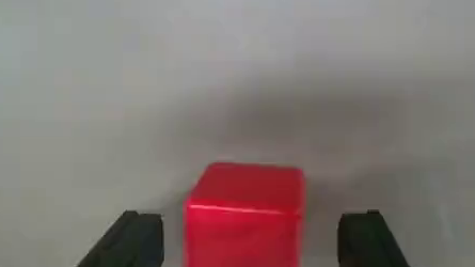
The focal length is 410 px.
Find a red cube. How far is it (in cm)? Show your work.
Position in the image: (242, 240)
Endpoints: (182, 233), (301, 243)
Apparent size = sqrt((301 - 182)^2 + (243 - 233)^2) = 119 px
Physical size ≈ 4.7 cm
Depth = focal length * physical size / apparent size = 410 * 4.7 / 119 = 16.2 cm
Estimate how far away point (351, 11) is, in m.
0.198
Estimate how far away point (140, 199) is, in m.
0.217
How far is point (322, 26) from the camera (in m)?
0.199
